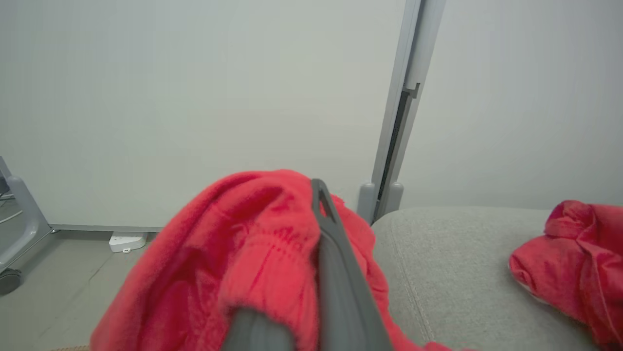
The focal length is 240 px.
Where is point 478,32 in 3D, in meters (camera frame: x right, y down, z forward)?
(0.342, -0.287, 0.465)

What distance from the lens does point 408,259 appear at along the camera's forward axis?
29.9cm

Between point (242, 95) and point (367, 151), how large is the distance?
323 mm

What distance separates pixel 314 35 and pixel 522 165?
0.643 meters

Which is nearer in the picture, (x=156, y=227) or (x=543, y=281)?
(x=543, y=281)

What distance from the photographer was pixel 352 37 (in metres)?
0.467

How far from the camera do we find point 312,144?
0.578m

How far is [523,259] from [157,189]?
0.731 meters

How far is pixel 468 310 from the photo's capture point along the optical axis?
8.84 inches

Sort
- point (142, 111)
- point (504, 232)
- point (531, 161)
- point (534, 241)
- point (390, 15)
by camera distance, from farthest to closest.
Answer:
1. point (531, 161)
2. point (142, 111)
3. point (390, 15)
4. point (504, 232)
5. point (534, 241)

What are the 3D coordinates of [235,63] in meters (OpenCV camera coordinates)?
(-0.152, -0.226, 0.481)

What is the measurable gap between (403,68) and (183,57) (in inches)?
17.91

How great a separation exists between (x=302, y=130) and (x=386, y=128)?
0.660 feet

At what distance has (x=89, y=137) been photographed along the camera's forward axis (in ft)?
1.772

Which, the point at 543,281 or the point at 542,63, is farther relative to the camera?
the point at 542,63

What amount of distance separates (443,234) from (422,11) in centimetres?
42.2

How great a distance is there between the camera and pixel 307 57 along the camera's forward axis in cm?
48.1

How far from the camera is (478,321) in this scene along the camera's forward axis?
0.215 m

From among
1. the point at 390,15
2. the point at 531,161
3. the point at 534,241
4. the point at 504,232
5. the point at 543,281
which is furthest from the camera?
the point at 531,161

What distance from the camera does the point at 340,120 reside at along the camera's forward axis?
1.807 ft

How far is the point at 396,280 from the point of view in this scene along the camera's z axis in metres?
0.286

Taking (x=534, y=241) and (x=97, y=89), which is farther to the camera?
(x=97, y=89)

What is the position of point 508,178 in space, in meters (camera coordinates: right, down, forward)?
(0.556, 0.012, 0.647)
